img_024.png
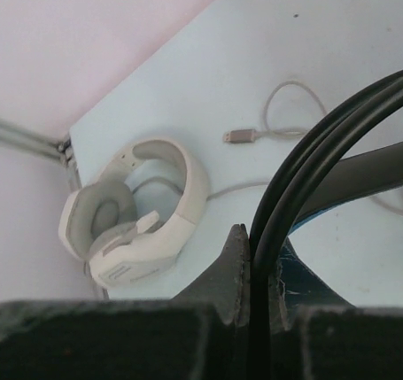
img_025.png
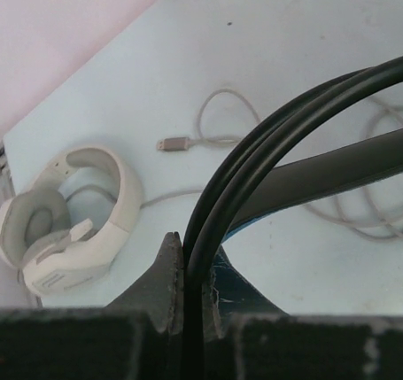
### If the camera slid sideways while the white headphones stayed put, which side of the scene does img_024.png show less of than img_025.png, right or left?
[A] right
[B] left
A

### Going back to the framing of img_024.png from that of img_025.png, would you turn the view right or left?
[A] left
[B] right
A

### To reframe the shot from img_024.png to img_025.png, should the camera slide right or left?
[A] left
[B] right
B

